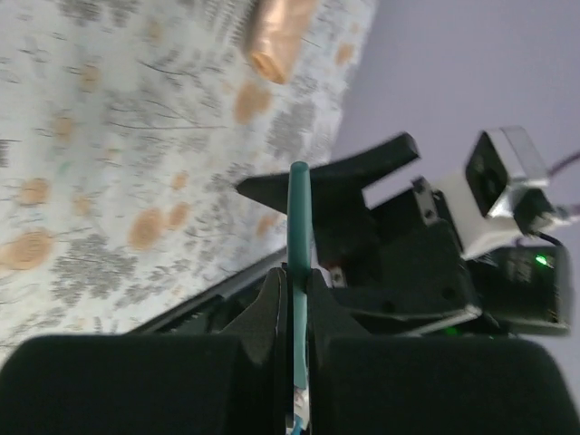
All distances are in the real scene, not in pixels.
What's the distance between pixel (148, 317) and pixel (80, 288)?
11.4 centimeters
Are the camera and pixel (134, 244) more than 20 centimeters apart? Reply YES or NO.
YES
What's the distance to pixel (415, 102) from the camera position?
76.7 centimeters
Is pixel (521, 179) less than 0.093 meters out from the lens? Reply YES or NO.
NO
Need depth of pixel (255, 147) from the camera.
48.1 centimeters
